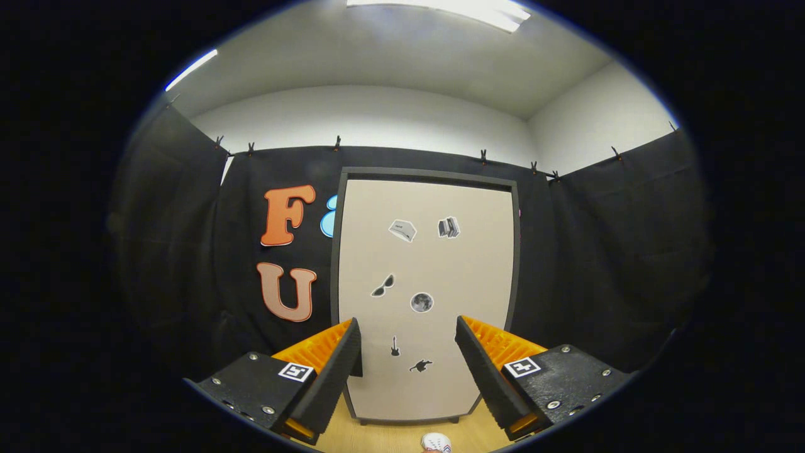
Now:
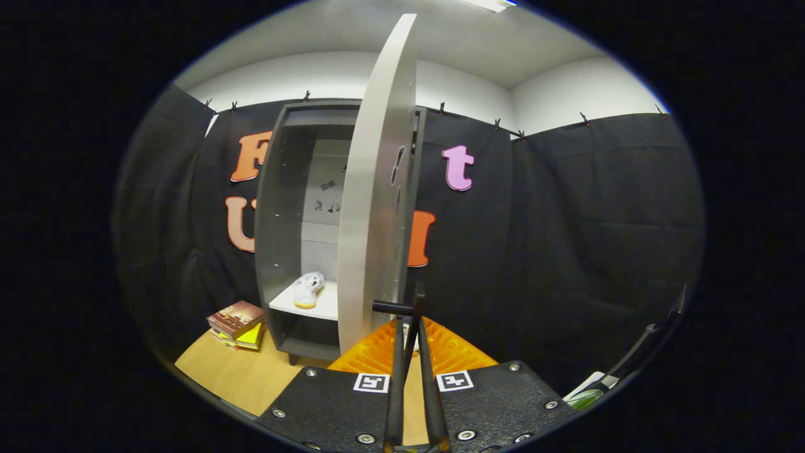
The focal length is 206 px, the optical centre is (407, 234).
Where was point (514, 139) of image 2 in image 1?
[549, 181]
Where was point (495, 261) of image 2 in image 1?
[545, 306]
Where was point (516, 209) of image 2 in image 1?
[561, 253]
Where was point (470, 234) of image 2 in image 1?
[524, 287]
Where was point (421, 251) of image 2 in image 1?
hidden
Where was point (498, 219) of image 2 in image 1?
[546, 267]
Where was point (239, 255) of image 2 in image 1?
[279, 322]
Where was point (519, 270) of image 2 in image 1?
[568, 311]
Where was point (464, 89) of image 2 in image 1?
[488, 128]
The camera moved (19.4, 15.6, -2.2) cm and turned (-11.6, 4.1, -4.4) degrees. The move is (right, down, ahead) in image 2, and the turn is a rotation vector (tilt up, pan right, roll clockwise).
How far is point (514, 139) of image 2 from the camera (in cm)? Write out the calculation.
Match in image 1: (549, 181)
Lens distortion: too large to triangulate
Depth ~ 103.7 cm
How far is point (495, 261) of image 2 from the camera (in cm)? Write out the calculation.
Match in image 1: (545, 306)
Lens distortion: too large to triangulate
Depth ~ 105.3 cm
